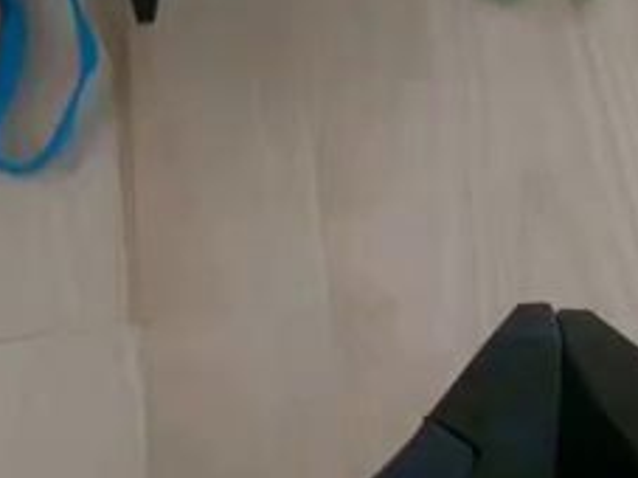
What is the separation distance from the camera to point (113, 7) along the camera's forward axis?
256mm

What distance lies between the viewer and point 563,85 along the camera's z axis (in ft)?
0.797

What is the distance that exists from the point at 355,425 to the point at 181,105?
0.095 meters

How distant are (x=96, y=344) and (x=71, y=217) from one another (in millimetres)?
33

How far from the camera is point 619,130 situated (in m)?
0.239

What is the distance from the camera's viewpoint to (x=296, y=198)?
0.242 m

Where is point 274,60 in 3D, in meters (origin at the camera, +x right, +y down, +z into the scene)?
(-0.011, -0.048, 0.250)

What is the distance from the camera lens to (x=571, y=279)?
0.232 metres

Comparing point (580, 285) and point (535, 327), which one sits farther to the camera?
point (580, 285)

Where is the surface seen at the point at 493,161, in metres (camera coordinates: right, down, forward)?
(0.047, -0.021, 0.240)

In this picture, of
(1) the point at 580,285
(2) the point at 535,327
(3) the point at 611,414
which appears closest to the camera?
(3) the point at 611,414

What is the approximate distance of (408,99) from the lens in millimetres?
245

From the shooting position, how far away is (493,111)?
0.797 feet

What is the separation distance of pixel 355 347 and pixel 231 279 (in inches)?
1.40

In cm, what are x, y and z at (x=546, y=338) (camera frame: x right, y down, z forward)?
(2.3, 1.0, 9.2)

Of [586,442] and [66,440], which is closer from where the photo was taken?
[586,442]

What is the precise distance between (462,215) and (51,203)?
0.104 meters

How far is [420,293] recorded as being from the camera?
0.234 meters

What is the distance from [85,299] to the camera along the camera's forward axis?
24.0cm

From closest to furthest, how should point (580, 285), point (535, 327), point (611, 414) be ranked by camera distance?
point (611, 414)
point (535, 327)
point (580, 285)

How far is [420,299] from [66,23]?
12.0 centimetres

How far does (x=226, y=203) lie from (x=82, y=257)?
0.122ft

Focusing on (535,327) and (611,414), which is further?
(535,327)
